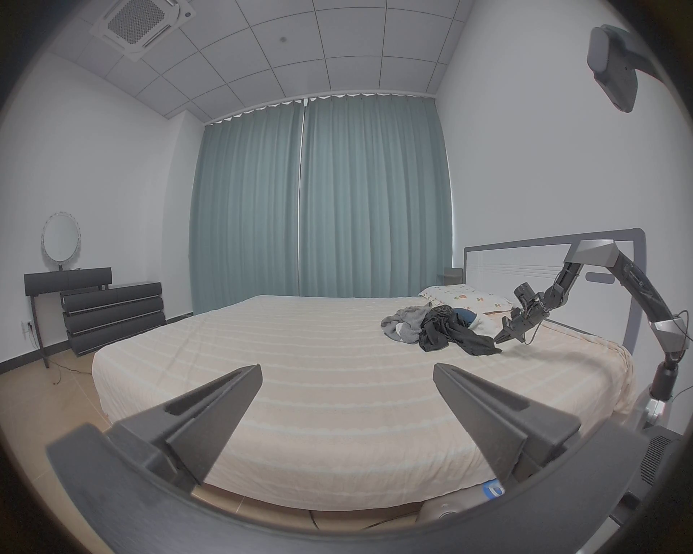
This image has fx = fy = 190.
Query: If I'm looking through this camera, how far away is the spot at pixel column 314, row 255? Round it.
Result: 7 ft.
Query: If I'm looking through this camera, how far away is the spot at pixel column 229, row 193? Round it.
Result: 7 ft.
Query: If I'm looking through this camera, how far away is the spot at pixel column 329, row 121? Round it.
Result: 6 ft.
